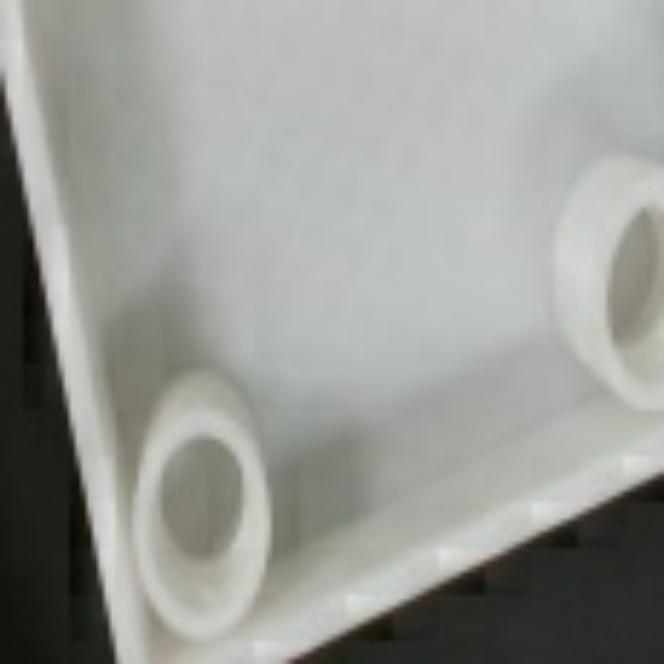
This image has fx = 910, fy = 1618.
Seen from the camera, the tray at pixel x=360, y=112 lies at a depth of 23.4 cm.
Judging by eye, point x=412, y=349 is 24.3 cm from the camera.
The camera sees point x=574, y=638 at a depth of 26.1 cm.
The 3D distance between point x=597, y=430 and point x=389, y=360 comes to 5.3 cm.
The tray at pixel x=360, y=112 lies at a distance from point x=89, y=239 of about 7.1 cm.
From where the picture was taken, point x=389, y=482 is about 24.6 cm away.
